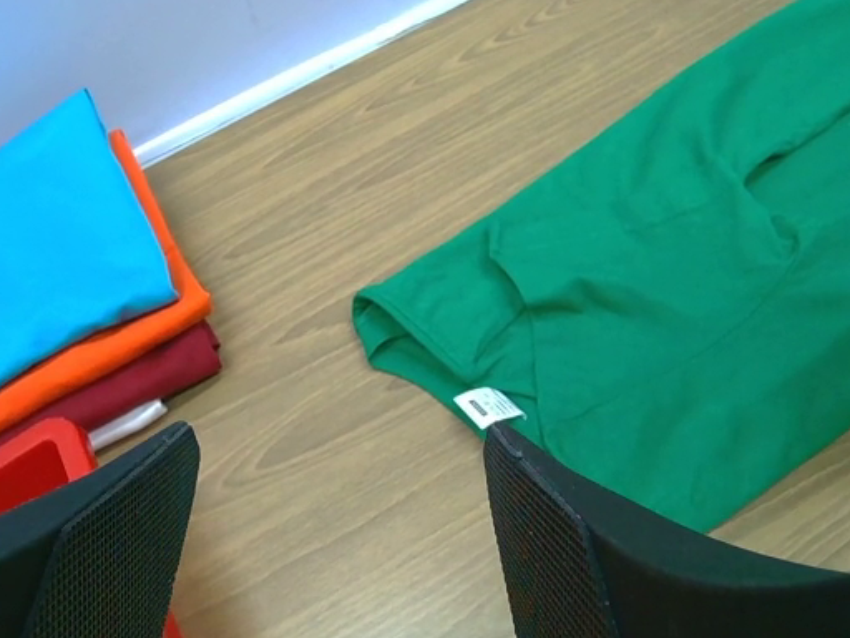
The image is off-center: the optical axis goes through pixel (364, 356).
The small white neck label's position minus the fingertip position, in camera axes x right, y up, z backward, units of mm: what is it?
77, -10, -227
